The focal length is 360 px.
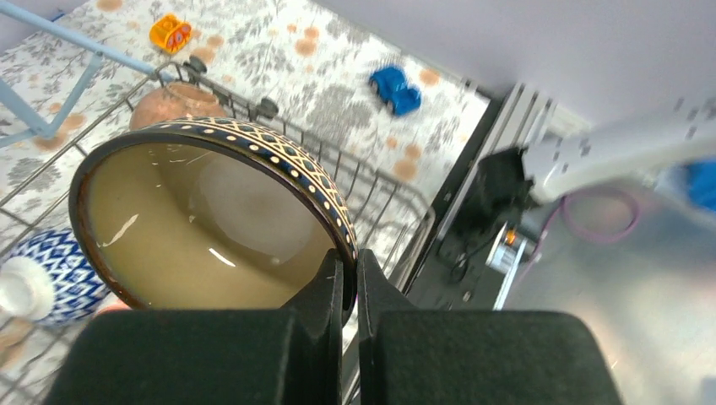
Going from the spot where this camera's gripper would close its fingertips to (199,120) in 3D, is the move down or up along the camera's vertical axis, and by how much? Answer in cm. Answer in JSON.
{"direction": "up", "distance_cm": 4.7}

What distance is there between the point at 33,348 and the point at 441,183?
581 mm

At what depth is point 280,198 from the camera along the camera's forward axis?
173 millimetres

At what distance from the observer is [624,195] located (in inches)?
25.41

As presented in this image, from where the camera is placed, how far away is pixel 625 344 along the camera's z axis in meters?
0.532

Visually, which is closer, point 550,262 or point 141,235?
point 141,235

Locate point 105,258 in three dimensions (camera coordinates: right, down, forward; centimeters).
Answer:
(-10.9, 2.2, 15.3)

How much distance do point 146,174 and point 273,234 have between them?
62mm

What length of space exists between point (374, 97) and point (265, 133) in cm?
55.7

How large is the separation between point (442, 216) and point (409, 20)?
0.422 m

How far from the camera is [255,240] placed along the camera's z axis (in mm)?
187

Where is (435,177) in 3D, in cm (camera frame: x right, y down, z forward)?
(12.5, -4.8, 60.1)

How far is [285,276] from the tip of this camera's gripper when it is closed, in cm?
5.0

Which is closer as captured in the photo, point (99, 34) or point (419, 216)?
point (419, 216)

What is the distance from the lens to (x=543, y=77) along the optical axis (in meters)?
0.687

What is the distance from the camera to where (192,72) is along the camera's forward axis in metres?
0.500

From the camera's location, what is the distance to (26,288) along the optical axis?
1.178 ft

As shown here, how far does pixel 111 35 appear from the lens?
61.7cm

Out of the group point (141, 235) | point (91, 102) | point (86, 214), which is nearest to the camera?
point (86, 214)

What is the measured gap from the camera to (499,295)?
1.741ft

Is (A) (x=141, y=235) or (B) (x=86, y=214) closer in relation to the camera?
(B) (x=86, y=214)

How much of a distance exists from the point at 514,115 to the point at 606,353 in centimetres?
42.5

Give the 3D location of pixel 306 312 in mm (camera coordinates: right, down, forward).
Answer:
(-12, 24, 81)

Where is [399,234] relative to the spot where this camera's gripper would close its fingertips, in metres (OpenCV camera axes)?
(0.063, 0.024, 0.399)

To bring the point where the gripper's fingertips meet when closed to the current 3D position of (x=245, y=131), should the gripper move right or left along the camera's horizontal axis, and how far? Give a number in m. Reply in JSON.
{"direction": "left", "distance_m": 0.035}

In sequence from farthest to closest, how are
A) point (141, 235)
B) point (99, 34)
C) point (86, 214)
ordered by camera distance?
point (99, 34)
point (141, 235)
point (86, 214)

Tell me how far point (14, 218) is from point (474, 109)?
72.0cm
